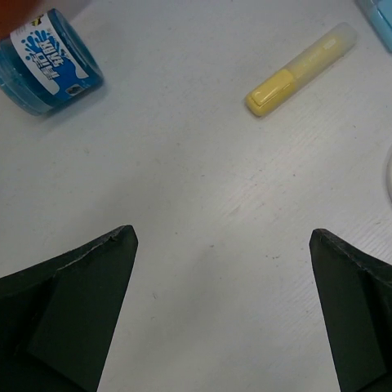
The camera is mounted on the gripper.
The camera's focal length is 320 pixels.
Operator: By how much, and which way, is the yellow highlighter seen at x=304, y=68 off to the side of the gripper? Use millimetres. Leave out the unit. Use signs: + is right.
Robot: +67
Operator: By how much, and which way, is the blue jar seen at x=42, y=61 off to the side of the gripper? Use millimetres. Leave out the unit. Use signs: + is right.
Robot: -150
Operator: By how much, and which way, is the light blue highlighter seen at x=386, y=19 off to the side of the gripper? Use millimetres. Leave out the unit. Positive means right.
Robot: +141
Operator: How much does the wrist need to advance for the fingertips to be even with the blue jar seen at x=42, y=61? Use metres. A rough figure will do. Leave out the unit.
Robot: 0.17
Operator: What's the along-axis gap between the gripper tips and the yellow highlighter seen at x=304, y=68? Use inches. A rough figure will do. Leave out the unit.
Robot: 7
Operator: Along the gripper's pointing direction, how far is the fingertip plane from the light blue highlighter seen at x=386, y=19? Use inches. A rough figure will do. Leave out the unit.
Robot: 9
